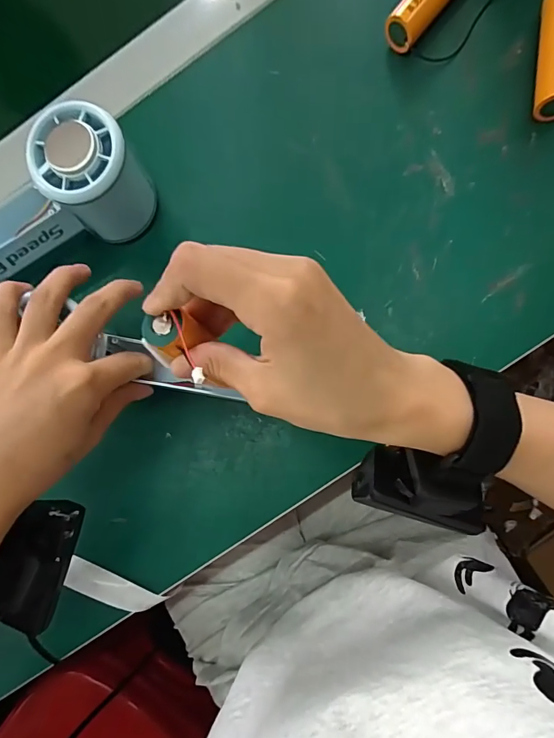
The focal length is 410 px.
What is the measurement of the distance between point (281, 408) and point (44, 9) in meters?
1.125

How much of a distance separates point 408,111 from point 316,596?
14.47 inches

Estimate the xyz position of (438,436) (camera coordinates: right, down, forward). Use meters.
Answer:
(0.073, 0.032, 0.182)

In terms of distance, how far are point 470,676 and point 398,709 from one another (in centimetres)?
3.7

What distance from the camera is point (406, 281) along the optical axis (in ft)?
0.942

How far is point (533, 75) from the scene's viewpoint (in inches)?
11.75

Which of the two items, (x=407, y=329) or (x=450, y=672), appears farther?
(x=407, y=329)

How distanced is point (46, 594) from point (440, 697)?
209mm

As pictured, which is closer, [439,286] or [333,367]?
[333,367]

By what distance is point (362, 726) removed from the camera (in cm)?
17.1

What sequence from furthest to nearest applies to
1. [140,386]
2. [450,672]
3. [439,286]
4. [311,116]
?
[311,116] > [439,286] > [140,386] > [450,672]

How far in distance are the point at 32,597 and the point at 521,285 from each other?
0.345 metres

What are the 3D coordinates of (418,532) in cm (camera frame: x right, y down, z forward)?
(14.9, 17.4, 40.7)

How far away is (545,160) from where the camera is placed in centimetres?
29.0

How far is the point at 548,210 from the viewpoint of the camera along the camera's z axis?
28.3 cm

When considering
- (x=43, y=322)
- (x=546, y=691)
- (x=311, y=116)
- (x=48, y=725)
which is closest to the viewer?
(x=546, y=691)

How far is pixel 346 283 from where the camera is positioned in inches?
11.40

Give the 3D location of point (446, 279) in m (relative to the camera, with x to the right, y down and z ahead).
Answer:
(0.113, -0.055, 0.285)

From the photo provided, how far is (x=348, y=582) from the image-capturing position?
31.0cm

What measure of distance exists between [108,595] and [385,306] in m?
0.268

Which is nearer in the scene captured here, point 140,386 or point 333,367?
point 333,367

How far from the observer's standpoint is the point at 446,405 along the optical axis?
0.181 meters

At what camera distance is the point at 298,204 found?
30.8cm
